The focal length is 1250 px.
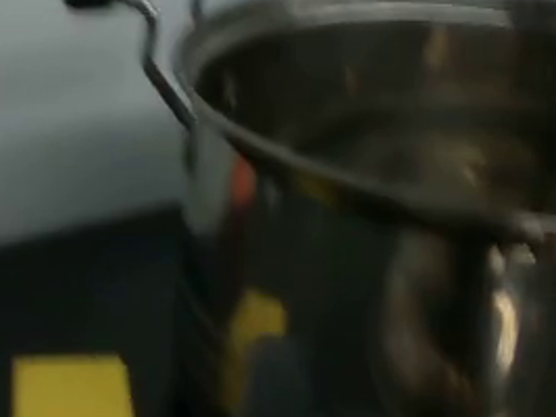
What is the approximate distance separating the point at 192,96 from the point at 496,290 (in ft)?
0.375

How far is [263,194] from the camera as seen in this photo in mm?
389

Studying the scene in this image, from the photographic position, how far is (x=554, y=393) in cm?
37.9

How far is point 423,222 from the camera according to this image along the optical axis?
361mm

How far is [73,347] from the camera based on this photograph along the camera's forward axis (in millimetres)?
517

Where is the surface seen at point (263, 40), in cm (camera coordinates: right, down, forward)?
(-0.5, -6.7, 49.8)

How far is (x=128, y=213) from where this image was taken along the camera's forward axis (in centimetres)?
63.2

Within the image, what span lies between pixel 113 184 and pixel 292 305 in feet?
0.776

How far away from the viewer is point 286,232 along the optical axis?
0.387 meters

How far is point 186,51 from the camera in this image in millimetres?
446

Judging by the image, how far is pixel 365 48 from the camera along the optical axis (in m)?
0.537

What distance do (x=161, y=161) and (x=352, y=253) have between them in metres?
0.267

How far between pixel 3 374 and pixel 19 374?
0.061 metres

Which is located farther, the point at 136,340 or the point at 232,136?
the point at 136,340

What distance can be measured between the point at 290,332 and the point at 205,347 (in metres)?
0.051

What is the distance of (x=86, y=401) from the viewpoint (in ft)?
1.377

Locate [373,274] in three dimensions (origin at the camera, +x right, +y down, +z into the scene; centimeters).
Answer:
(2.8, 1.9, 37.6)

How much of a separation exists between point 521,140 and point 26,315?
22.5 cm

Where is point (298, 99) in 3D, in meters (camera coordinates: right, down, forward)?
(0.009, -0.045, 0.521)
